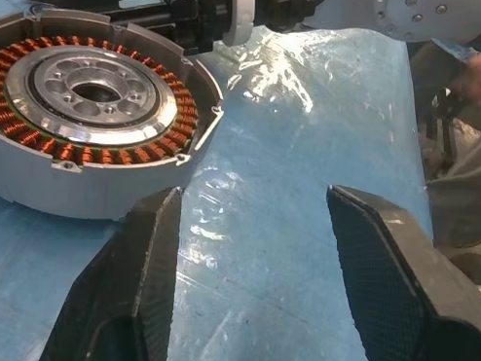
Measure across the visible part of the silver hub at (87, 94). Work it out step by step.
Actual span ≈ 5.8 cm
Endpoints: (6, 84), (176, 106)
Span in the image = √((176 - 6)² + (106 - 84)²) = 171 px
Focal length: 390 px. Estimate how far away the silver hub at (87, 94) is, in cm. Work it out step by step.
Depth = focal length × actual span / span in the image = 390 × 5.8 / 171 = 13.2 cm
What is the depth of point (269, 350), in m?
0.122
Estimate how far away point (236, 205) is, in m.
0.162
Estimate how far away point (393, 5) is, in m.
0.202
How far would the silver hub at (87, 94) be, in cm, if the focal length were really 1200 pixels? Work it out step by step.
Depth = focal length × actual span / span in the image = 1200 × 5.8 / 171 = 40.7 cm
